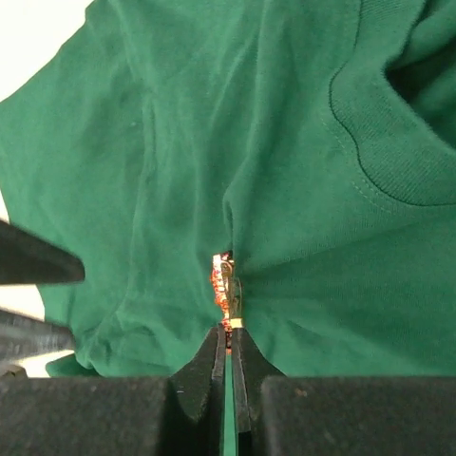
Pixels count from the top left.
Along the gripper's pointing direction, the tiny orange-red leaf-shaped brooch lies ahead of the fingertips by 0.022 m.
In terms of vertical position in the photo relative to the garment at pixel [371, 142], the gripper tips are further down.
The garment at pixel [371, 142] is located 0.082 m from the end effector's fingertips.
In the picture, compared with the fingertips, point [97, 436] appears lower.
